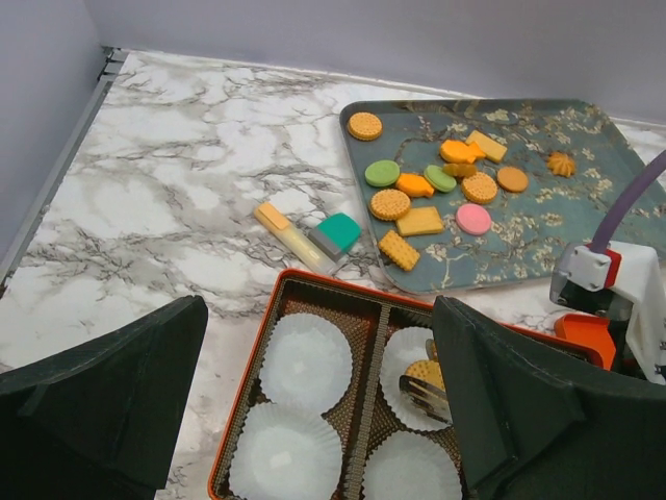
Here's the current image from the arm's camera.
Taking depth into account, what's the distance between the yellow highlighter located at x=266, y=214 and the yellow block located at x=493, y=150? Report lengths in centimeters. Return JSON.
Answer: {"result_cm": 33.6}
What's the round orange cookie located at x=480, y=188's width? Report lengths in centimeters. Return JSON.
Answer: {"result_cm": 4.2}
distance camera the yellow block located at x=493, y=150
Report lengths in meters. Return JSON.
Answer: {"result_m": 0.575}
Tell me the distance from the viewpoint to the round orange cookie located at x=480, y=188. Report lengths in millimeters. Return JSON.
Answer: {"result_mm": 530}
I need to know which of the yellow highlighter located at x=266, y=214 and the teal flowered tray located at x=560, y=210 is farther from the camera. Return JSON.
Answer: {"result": "teal flowered tray"}
